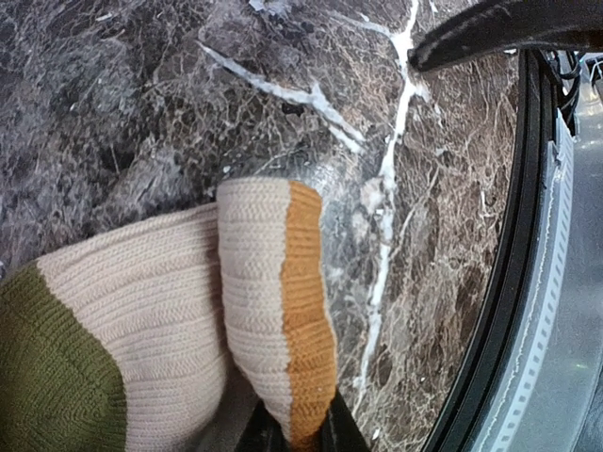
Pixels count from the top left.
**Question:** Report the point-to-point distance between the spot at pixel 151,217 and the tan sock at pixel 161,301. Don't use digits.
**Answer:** Two centimetres.

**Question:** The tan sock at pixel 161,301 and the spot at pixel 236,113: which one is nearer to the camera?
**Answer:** The tan sock at pixel 161,301.

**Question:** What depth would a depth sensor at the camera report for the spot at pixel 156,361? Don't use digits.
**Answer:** Eight centimetres.

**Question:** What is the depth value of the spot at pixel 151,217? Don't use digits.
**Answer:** Eight centimetres.

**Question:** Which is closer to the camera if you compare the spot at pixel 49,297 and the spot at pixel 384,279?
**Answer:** The spot at pixel 49,297.

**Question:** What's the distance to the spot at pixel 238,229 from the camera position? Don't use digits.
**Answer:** Seven centimetres.

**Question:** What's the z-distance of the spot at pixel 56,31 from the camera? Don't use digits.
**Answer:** Seven centimetres.

